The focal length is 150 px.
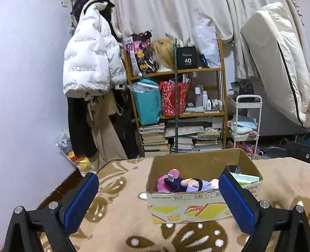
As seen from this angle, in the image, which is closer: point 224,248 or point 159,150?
point 224,248

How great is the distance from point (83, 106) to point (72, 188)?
752mm

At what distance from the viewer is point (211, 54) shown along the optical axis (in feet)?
2.881

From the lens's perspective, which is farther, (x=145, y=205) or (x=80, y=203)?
(x=145, y=205)

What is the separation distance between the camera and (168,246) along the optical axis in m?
0.227

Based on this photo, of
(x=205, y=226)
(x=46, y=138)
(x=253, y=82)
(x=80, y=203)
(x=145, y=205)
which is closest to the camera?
(x=80, y=203)

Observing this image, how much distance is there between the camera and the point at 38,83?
81.5 centimetres

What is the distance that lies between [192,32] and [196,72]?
0.395m

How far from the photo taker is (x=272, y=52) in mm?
554

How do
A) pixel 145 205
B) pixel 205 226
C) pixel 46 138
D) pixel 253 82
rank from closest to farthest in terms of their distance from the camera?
pixel 205 226, pixel 145 205, pixel 46 138, pixel 253 82

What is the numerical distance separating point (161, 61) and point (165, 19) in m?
0.435

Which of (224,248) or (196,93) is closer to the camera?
(224,248)

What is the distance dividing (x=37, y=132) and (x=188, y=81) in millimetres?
1181

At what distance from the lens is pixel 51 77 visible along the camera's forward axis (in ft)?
3.048

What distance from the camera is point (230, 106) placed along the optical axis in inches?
40.31

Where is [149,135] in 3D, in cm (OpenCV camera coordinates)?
(-4.7, 7.7, 113.3)

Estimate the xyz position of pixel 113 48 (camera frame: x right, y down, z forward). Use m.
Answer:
(-0.283, -0.518, 0.856)

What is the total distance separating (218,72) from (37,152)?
5.113ft

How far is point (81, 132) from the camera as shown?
950 mm

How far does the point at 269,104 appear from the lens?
3.519 ft

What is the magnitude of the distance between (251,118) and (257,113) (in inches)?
8.88

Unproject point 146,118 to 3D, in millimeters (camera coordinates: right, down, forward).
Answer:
(-62, -52, 1075)

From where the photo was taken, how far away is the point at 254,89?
106.9 centimetres
